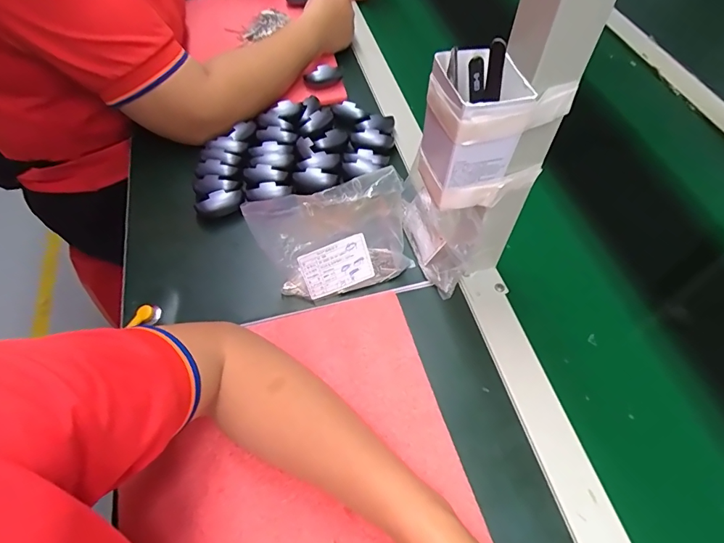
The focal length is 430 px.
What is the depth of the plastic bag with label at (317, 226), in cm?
43.3
